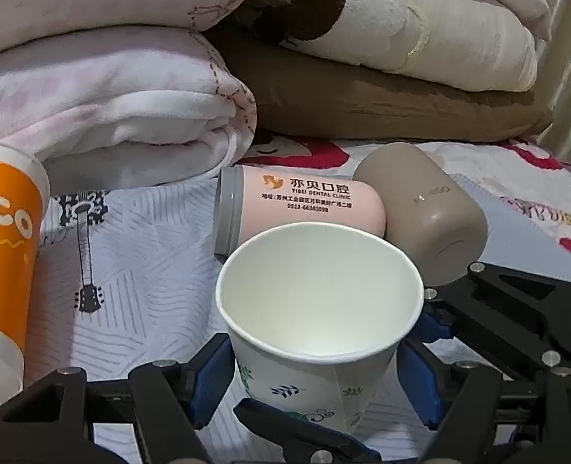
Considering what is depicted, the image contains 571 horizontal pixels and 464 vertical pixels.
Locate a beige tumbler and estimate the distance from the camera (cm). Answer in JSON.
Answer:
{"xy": [423, 214], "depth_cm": 27.7}

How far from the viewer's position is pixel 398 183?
30.2cm

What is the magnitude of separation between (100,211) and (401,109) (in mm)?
425

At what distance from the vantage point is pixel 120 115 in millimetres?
300

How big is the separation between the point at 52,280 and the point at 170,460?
216 millimetres

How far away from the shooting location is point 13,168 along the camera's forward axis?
0.209m

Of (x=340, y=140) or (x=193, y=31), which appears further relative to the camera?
(x=340, y=140)

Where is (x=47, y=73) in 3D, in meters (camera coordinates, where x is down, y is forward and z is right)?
(-0.116, 0.269, -0.175)

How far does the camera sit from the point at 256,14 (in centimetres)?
48.7

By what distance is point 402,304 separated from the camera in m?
0.139

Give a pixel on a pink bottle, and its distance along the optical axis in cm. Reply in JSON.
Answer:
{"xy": [300, 208], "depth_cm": 26.8}

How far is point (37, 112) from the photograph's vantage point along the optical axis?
267 millimetres

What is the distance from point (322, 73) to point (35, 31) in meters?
0.334

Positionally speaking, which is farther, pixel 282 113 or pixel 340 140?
pixel 340 140

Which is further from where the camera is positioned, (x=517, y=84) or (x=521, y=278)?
(x=517, y=84)

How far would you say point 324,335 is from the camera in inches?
6.34

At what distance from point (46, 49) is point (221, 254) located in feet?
0.678

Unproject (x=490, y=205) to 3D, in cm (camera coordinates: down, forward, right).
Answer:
(-3.2, 45.9, 23.4)

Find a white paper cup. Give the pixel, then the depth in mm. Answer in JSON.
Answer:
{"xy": [316, 313], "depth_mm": 162}

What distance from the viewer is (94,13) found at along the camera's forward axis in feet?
0.895
